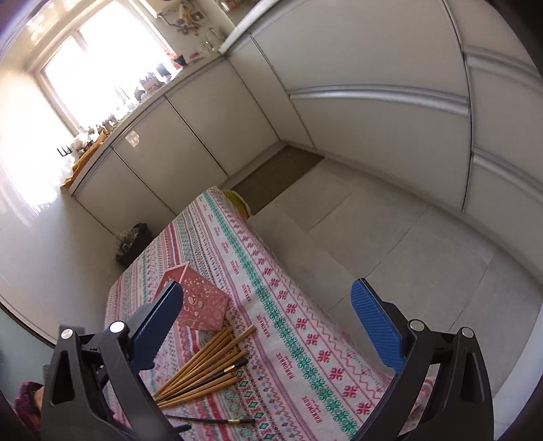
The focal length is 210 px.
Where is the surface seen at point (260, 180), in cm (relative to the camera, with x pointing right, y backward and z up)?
(-3.9, -120.8, 25.8)

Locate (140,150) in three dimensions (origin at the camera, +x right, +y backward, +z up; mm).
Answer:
(-692, -936, 406)

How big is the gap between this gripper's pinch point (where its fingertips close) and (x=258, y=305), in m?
0.20

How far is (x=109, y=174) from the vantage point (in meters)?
0.91

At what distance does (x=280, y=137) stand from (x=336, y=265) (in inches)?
35.66

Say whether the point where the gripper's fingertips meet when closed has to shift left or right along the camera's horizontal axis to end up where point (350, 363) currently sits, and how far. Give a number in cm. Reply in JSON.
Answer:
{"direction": "right", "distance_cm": 9.4}

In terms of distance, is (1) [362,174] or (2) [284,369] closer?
(2) [284,369]

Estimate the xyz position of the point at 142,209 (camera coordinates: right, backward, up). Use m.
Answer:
(-0.745, -1.091, 0.091)

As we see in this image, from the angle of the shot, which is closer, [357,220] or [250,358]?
[250,358]

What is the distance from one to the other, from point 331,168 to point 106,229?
1.35 m

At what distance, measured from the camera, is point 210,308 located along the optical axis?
0.30 m

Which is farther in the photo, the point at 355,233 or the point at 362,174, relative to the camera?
the point at 362,174

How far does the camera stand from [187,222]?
0.62 m

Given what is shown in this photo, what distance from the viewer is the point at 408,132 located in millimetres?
415

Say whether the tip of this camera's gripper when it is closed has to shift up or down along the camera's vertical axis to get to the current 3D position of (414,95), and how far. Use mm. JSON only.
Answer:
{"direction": "up", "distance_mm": 326}

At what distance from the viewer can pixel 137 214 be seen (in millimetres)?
1087

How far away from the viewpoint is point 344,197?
794 mm

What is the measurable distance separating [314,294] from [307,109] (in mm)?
696

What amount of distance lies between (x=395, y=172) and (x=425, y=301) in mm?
413

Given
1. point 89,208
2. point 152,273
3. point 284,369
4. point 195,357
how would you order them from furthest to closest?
point 89,208 → point 152,273 → point 195,357 → point 284,369

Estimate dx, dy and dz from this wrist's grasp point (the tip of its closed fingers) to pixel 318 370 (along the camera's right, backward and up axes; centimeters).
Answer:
(5.9, -6.6, -13.3)

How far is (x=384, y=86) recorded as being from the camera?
36.8 centimetres

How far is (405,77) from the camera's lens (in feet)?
0.97

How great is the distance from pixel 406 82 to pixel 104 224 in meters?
1.52

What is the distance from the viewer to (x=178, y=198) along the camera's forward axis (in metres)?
1.17

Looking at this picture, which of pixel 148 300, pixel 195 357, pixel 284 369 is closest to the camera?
pixel 284 369

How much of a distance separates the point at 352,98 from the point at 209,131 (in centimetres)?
81.6
